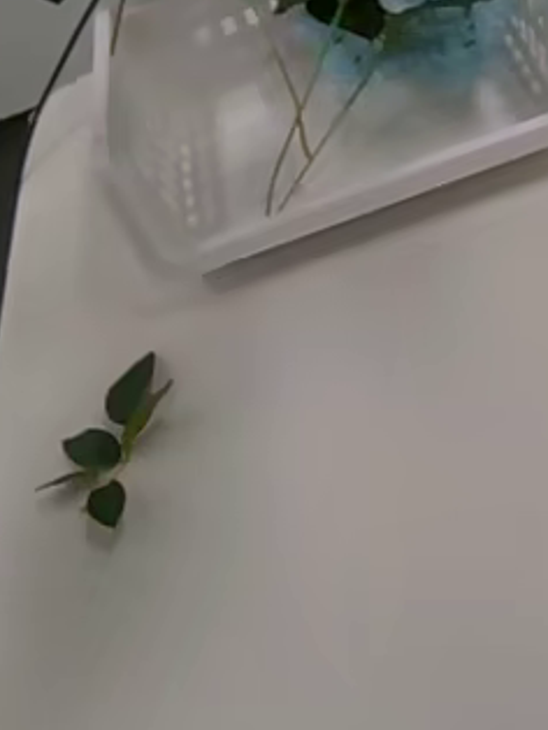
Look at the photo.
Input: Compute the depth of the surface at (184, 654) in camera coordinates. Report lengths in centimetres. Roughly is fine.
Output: I'd say 54 centimetres.
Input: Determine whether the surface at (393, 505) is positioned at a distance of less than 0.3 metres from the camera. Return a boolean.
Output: False
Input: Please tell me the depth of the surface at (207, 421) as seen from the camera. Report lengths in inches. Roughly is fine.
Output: Its depth is about 26 inches.
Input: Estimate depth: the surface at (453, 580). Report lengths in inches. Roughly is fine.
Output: I'd estimate 20 inches.
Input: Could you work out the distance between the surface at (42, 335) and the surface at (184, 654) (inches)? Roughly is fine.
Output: They're about 13 inches apart.
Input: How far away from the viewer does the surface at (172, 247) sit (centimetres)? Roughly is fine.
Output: The depth is 72 centimetres.
